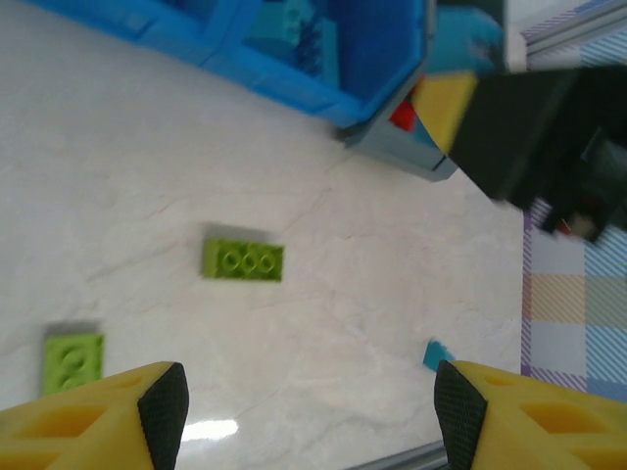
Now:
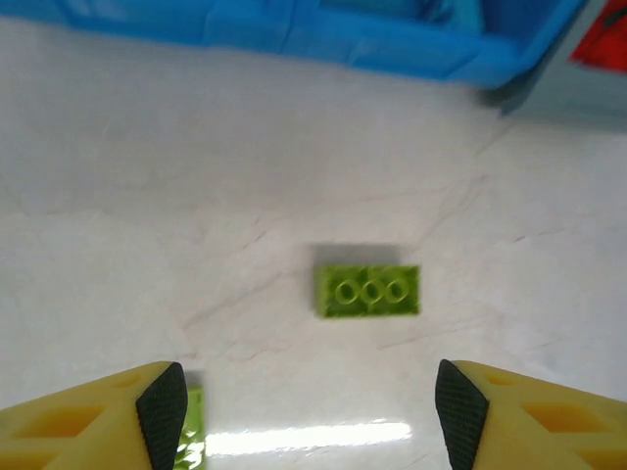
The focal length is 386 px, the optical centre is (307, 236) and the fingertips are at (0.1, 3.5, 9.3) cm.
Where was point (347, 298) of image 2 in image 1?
[232, 265]
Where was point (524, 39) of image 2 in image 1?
[365, 100]
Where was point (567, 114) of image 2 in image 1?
[384, 154]
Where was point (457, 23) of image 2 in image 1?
[323, 78]
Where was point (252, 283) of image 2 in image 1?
[152, 247]
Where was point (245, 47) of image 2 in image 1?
[172, 56]
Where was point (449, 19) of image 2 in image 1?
[318, 73]
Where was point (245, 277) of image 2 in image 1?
[147, 242]
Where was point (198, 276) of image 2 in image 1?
[105, 237]
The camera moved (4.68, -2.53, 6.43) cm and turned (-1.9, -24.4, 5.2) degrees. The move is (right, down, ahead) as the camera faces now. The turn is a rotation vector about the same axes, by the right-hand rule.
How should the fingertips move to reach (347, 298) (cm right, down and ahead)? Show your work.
Match in image 1: (232, 265)
Lens distortion: small
With the camera's turn undone = (232, 265) rotated by (1.9, 24.4, -5.2) degrees = (401, 251)
Parallax in x = 401 - 347 = 54 px
Pixels from centre = 401 - 307 = 94 px
Depth = (focal length × move right - pixels from centre × move ahead) / parallax = (386 × 4.68 - 94 × 6.43) / 54 = (1806.48 - 604.42) / 54 = 1202.06 / 54 = 22.3 cm
Right of the camera = (x - centre x) × depth / focal length = (347 - 307) × 22.3 / 386 = 2.3 cm
Down from the camera = (y - centre y) × depth / focal length = (298 - 236) × 22.3 / 386 = 3.6 cm
Offset = (right, down, depth) - fingertips = (2.3, 3.6, 22.3) - (0.1, 3.5, 9.3) = (2.2, 0.1, 13.0) cm
Between the fingers? no
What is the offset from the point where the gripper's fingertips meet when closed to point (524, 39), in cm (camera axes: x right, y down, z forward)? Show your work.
Match in image 1: (365, 100)
Lens distortion: small, but the parallax is too slight for a reliable depth
Depth by eye ≈ 22.5 cm
Right of the camera ≈ 12.8 cm
Down from the camera ≈ -11.6 cm
Offset = (right, down, depth) - fingertips = (12.8, -11.6, 22.5) - (0.1, 3.5, 9.3) = (12.7, -15.1, 13.2) cm
Between the fingers? no
